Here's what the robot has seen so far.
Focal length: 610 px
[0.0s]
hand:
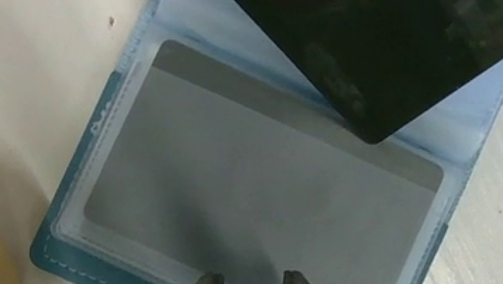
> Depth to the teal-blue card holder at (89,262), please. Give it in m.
About 0.164 m
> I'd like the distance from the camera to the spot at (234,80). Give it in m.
About 0.168 m
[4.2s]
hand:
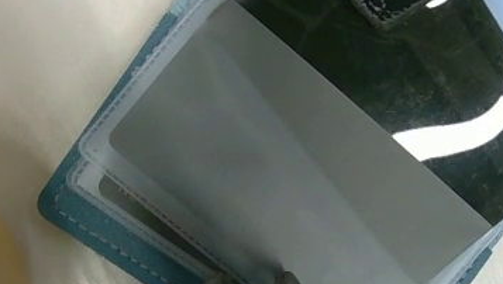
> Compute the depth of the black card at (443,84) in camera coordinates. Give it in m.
About 0.149 m
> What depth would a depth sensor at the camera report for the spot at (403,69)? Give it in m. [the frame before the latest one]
About 0.145 m
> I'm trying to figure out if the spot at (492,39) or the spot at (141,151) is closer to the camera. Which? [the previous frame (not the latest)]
The spot at (492,39)
